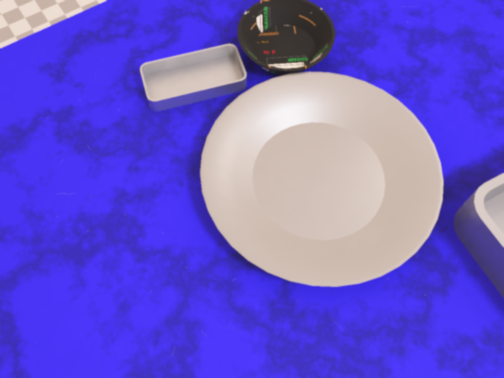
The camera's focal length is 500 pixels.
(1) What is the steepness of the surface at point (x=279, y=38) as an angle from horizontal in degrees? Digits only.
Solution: 0
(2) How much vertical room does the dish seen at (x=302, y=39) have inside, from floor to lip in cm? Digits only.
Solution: 2
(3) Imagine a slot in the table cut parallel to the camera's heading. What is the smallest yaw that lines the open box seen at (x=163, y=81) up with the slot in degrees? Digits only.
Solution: 72
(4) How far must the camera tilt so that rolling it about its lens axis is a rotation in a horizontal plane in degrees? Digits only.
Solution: 26
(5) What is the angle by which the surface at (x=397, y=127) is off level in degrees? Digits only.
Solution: 25
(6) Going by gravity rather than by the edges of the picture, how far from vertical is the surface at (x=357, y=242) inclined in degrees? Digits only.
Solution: 67
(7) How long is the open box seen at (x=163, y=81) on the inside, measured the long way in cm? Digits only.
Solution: 9
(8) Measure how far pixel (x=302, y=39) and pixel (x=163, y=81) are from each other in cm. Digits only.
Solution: 14
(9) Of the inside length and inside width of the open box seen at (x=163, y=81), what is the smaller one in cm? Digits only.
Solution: 4
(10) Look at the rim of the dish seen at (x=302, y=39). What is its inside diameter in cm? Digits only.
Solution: 8
